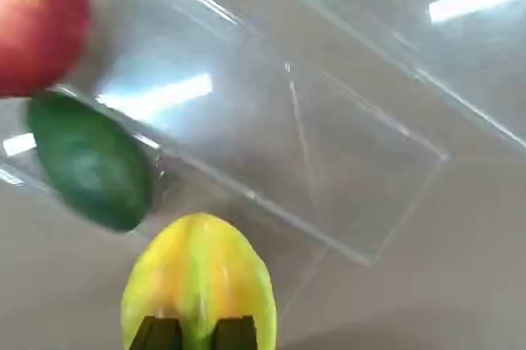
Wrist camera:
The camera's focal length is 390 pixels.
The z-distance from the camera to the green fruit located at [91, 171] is 0.217 metres.
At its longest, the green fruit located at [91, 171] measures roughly 0.095 metres.
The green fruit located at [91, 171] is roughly 0.055 metres across.
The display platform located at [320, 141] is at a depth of 0.305 metres.
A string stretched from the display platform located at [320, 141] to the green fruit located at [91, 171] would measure 0.178 metres.
